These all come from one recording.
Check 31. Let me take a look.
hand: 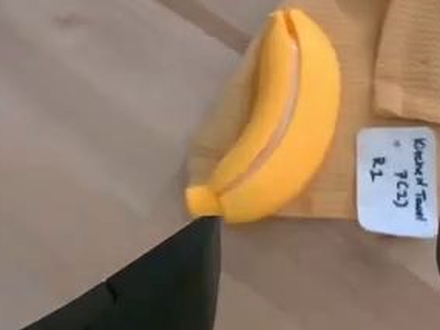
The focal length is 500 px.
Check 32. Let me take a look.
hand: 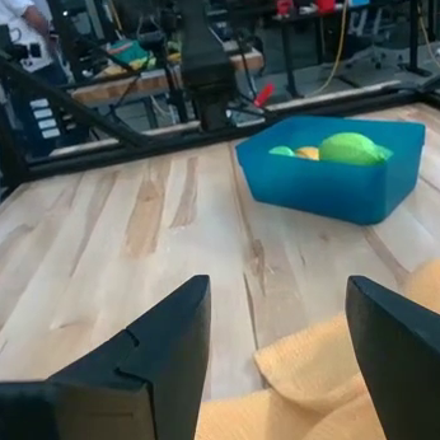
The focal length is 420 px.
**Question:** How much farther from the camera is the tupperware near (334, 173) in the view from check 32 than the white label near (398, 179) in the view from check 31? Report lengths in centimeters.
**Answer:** 18.1

